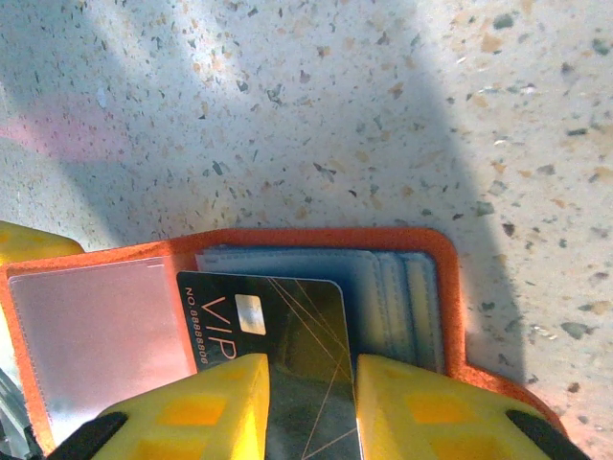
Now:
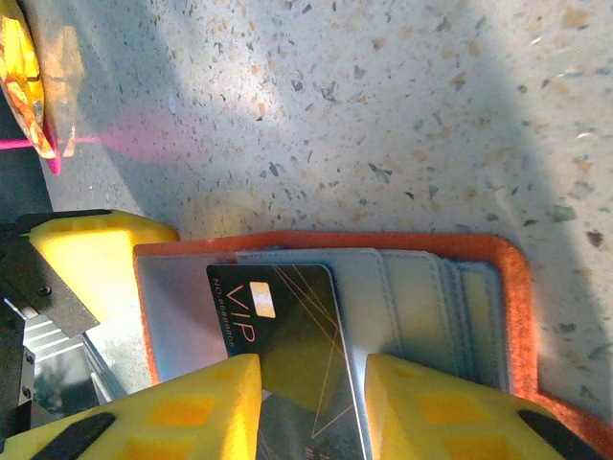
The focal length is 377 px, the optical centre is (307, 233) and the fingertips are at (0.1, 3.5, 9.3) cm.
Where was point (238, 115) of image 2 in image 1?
[179, 112]
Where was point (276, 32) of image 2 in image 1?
[220, 32]
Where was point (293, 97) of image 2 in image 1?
[238, 97]
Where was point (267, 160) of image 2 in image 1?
[210, 159]
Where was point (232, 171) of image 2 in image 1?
[171, 169]
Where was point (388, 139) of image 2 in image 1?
[332, 141]
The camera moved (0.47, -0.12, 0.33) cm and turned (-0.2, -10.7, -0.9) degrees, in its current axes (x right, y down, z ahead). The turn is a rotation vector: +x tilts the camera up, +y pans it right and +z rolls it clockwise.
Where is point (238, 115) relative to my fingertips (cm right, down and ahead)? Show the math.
Same point in image 1: (179, 112)
Lens distortion: small
With the camera's turn undone = (179, 112) rotated by (0.2, 10.7, 0.9) degrees = (255, 114)
Shift in x = 255 - 238 = 17 px
Pixels from centre = 255 - 307 = -52 px
Depth = (focal length · move right - pixels from centre · move ahead) / shift = (377 · 0.47 - (-52) · 0.33) / 17 = (177.19 - (-17.16)) / 17 = 194.35 / 17 = 11.4 cm
Right of the camera = (x - centre x) · depth / focal length = (238 - 307) · 11.4 / 377 = -2.1 cm
Down from the camera = (y - centre y) · depth / focal length = (115 - 233) · 11.4 / 377 = -3.6 cm
From the fingertips = (right, down, depth) - fingertips = (-2.1, -3.6, 11.4) - (0.1, 3.5, 9.3) = (-2.2, -7.1, 2.1) cm
Between the fingers? no
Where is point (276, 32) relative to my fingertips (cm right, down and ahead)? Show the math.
Same point in image 1: (220, 32)
Lens distortion: small
With the camera's turn undone = (220, 32) rotated by (0.2, 10.7, 0.9) degrees = (295, 34)
Shift in x = 295 - 276 = 19 px
Pixels from centre = 295 - 307 = -12 px
Depth = (focal length · move right - pixels from centre · move ahead) / shift = (377 · 0.47 - (-12) · 0.33) / 19 = (177.19 - (-3.96)) / 19 = 181.15 / 19 = 9.5 cm
Right of the camera = (x - centre x) · depth / focal length = (276 - 307) · 9.5 / 377 = -0.8 cm
Down from the camera = (y - centre y) · depth / focal length = (32 - 233) · 9.5 / 377 = -5.1 cm
From the fingertips = (right, down, depth) - fingertips = (-0.8, -5.1, 9.5) - (0.1, 3.5, 9.3) = (-0.9, -8.6, 0.2) cm
Between the fingers? no
